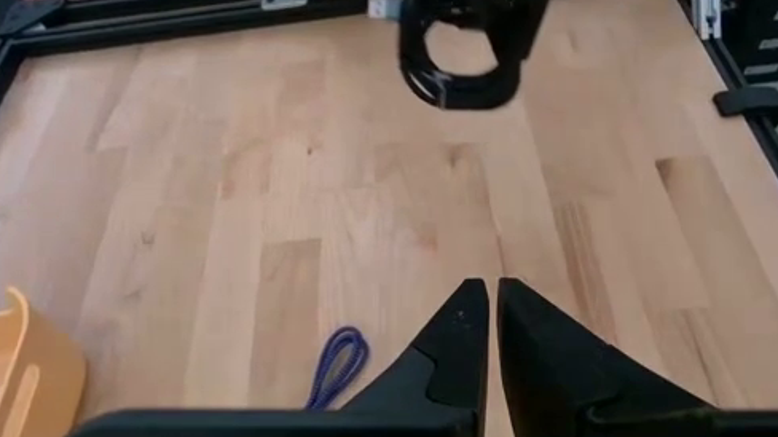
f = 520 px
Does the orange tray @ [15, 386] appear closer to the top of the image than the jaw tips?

no

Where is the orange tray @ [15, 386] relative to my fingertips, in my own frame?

left 25.5 centimeters, down 13.5 centimeters, forward 14.4 centimeters

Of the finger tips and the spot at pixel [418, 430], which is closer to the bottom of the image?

the spot at pixel [418, 430]

